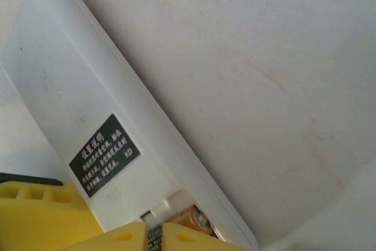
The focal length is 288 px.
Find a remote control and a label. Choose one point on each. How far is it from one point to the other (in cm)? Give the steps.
Remote control: at (72, 74), depth: about 10.9 cm
Label: at (105, 154), depth: about 10.6 cm
Gap across the image: about 3.3 cm
Depth gap = 10.9 - 10.6 = 0.3 cm
Straight-line distance = sqrt(gap across the image^2 + depth gap^2) = sqrt(3.3^2 + 0.3^2) = 3.3 cm
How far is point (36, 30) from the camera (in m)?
0.117
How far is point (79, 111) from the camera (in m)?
0.111
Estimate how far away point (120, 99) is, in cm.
9.9
